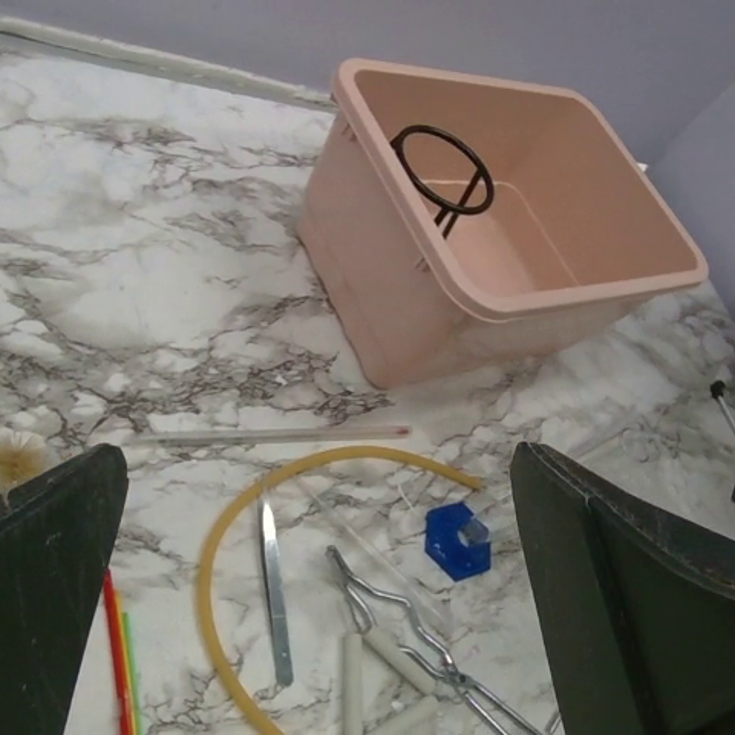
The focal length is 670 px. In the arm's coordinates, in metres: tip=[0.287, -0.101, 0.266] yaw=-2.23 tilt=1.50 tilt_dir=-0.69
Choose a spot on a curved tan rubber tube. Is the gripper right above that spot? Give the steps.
Curved tan rubber tube: at (354, 452)
Spot straight below the gripper: (125, 675)
Gap right in the picture ≈ 0.126 m
Gap up in the picture ≈ 0.156 m
Picture right, in the arm's axes = (cos(yaw), sin(yaw)) = (cos(-2.23), sin(-2.23)) = (-0.612, -0.790)
Picture up, in the arm's axes = (-sin(yaw), cos(yaw)) = (0.790, -0.612)
Move = gap right × picture right + gap up × picture up = 0.126 × (-0.612, -0.790) + 0.156 × (0.790, -0.612) = (0.046, -0.195) m
Goal = tip + move = (0.287, -0.101) + (0.046, -0.195) = (0.333, -0.296) m
Distance to move = √(0.046² + (-0.195)²) = 0.200 m
Lined up (within 0.02 m)? 0.200 ≥ 0.02, so no
